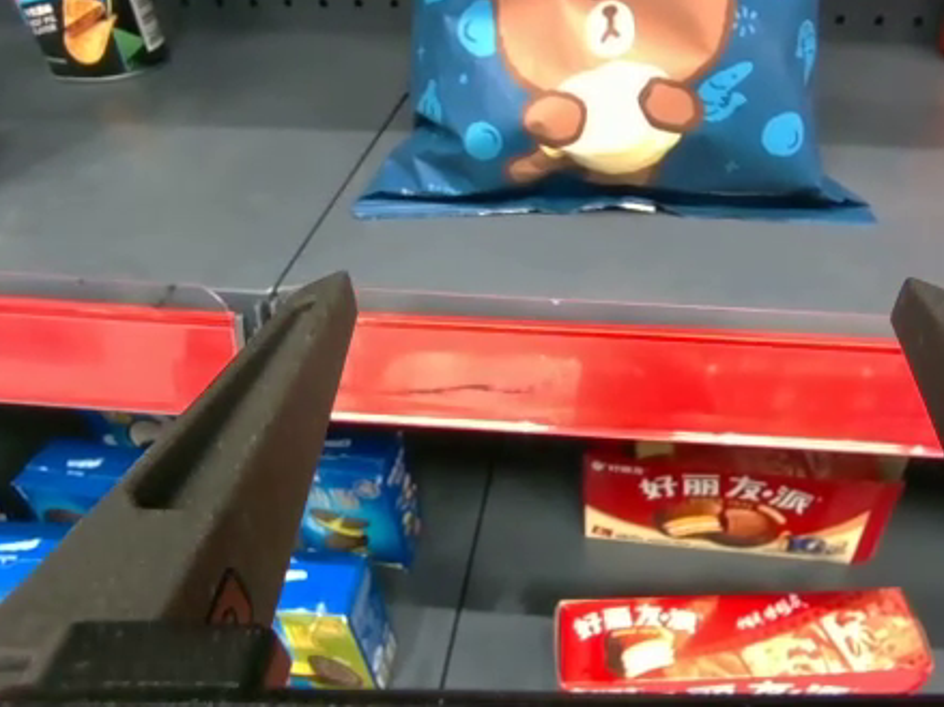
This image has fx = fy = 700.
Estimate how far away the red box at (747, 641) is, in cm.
47.5
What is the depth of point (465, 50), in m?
0.267
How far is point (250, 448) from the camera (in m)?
0.083
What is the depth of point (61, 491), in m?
0.532
